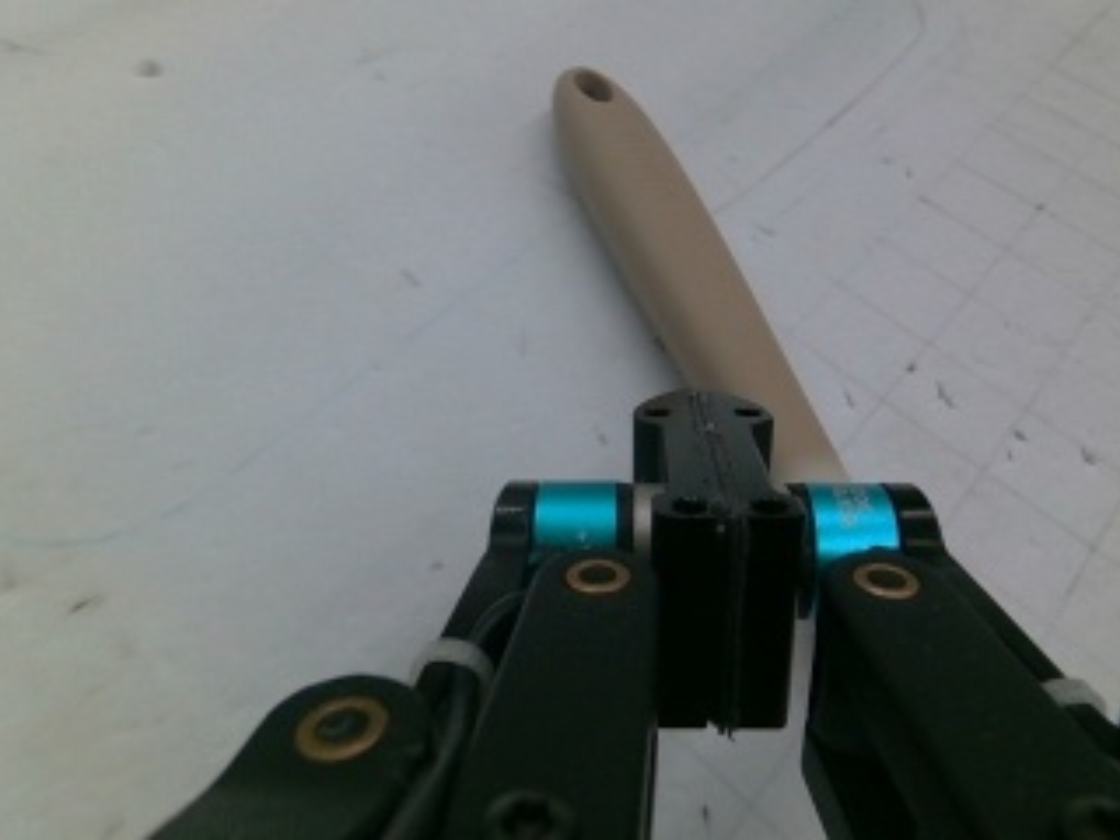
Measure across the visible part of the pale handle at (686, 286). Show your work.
Physical size ≈ 2.0 cm
Endpoints: (645, 309), (734, 260)
Apparent size = √((734 − 645)² + (309 − 260)²) = 102 px
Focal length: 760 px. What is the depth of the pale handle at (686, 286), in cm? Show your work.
Distance = focal length × physical size / apparent size = 760 × 2.0 / 102 = 14.9 cm
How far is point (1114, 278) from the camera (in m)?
0.18
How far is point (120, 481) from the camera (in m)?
0.14
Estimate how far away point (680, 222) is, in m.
0.16
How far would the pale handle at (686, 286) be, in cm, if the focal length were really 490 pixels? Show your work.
Distance = focal length × physical size / apparent size = 490 × 2.0 / 102 = 9.6 cm
